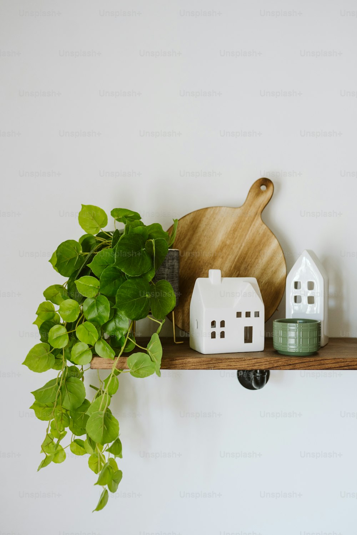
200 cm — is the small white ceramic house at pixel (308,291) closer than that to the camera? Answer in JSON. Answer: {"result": true}
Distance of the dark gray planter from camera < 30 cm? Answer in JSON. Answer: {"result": false}
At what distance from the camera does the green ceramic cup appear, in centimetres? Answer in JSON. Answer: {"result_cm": 78.0}
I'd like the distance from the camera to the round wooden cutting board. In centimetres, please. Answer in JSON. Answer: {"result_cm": 92.7}
